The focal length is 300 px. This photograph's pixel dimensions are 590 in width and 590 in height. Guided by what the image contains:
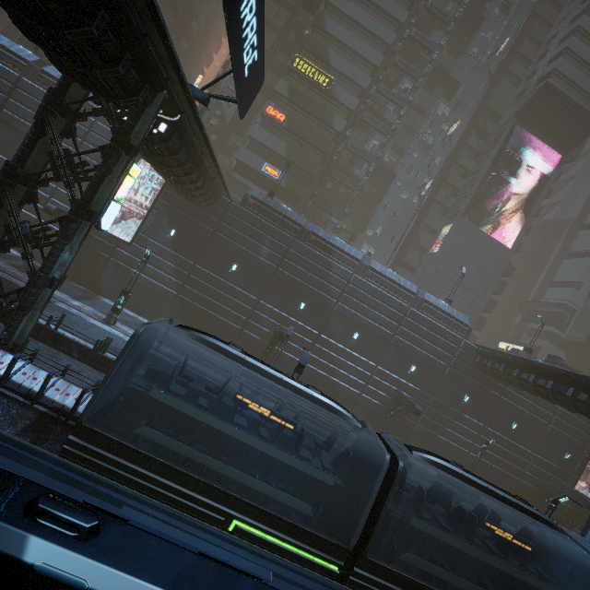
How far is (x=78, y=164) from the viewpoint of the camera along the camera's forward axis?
11617mm

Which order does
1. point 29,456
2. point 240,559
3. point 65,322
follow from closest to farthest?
1. point 240,559
2. point 29,456
3. point 65,322

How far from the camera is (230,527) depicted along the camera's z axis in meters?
7.75

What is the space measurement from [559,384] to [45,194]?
39.7 metres

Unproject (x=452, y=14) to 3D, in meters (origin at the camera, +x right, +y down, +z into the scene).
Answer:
(20.58, -36.75, 38.62)

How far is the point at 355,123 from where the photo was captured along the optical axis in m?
35.7

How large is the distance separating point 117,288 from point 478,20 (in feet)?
182

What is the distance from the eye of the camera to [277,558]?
26.0 ft

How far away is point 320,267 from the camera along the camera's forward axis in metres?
25.3

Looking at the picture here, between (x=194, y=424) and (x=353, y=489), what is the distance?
5586 millimetres

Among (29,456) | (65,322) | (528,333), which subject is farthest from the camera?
(528,333)

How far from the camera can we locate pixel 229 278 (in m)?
24.8

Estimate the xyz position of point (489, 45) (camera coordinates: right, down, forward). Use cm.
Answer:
(2580, -3315, 3922)

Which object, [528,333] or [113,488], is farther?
[528,333]

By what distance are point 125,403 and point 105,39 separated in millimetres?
10510

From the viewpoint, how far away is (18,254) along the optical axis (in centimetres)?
2255

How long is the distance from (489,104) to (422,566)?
173 feet

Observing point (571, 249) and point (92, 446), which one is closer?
point (92, 446)

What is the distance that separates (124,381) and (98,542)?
7.68 metres

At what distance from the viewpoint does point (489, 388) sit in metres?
27.7

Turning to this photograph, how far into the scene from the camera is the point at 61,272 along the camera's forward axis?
1152cm

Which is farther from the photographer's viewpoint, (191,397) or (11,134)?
(11,134)

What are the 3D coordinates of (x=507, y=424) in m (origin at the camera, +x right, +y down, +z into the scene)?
(20.19, 12.31, 28.03)
